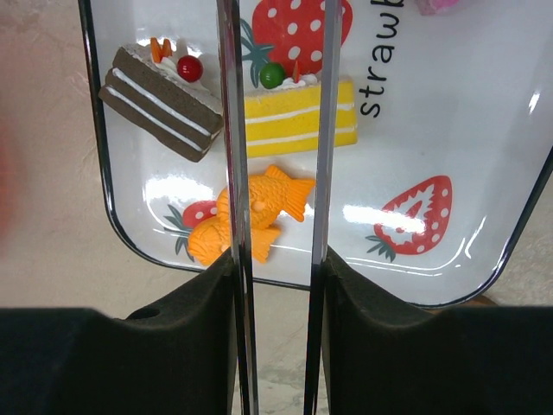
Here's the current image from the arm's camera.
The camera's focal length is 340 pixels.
### Find the displacement vector from the gripper fingertips to the orange fish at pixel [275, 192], in cm, with components along the camera axes, x right, y down, z forward.
-0.3, -2.8, 6.0

